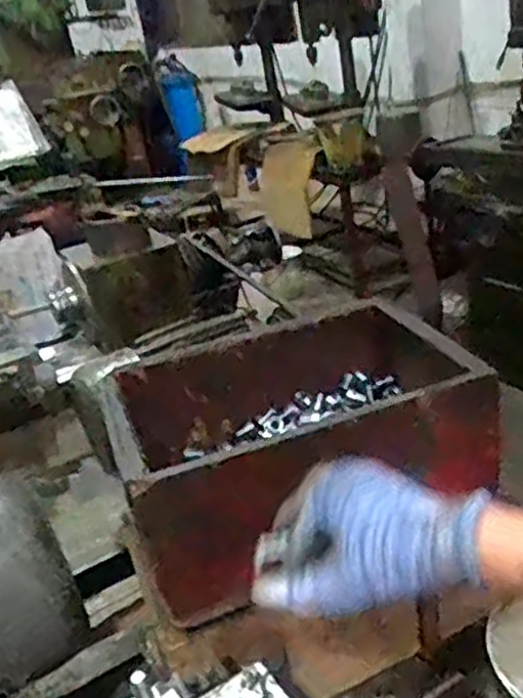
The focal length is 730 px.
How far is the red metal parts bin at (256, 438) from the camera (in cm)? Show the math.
Opposite edges: (123, 519), (497, 379)
Real span ~ 41.8 cm
Apparent span = sqrt((497 - 123)**2 + (519 - 379)**2) = 399 px
Distance = focal length * real span / apparent span = 730 * 41.8 / 399 = 76.5 cm
